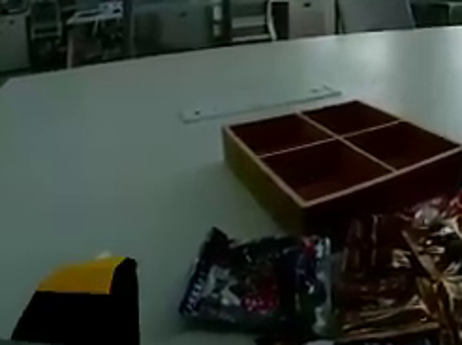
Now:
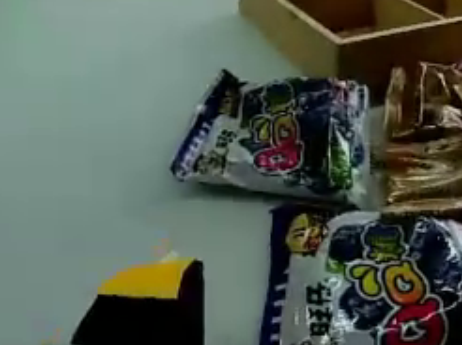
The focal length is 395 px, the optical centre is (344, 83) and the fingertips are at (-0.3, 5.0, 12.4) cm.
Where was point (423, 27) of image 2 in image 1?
[376, 182]
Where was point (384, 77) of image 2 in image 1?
[344, 226]
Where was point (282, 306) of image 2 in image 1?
out of view
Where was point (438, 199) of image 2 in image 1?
[381, 328]
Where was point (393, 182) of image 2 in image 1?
[346, 318]
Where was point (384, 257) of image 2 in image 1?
out of view
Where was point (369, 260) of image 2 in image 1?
out of view
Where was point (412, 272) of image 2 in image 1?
out of view
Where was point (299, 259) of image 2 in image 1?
out of view
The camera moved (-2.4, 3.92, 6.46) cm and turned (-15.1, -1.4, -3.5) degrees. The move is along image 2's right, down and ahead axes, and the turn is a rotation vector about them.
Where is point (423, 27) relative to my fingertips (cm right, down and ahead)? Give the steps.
Match in image 1: (376, 182)
Lens distortion: too large to triangulate
Depth ~ 28.1 cm
Right of the camera = (x - centre x) * depth / focal length = (423 - 344) * 28.1 / 395 = 5.6 cm
Down from the camera = (y - centre y) * depth / focal length = (27 - 83) * 28.1 / 395 = -4.0 cm
Offset = (right, down, depth) - fingertips = (5.6, -4.0, 28.1) - (-0.3, 5.0, 12.4) = (5.9, -9.0, 15.7) cm
Between the fingers? no
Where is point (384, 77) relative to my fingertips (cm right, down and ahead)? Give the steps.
Match in image 1: (344, 226)
Lens distortion: too large to triangulate
Depth ~ 27.8 cm
Right of the camera = (x - centre x) * depth / focal length = (384 - 344) * 27.8 / 395 = 2.8 cm
Down from the camera = (y - centre y) * depth / focal length = (77 - 83) * 27.8 / 395 = -0.4 cm
Offset = (right, down, depth) - fingertips = (2.8, -0.4, 27.8) - (-0.3, 5.0, 12.4) = (3.1, -5.4, 15.4) cm
Between the fingers? no
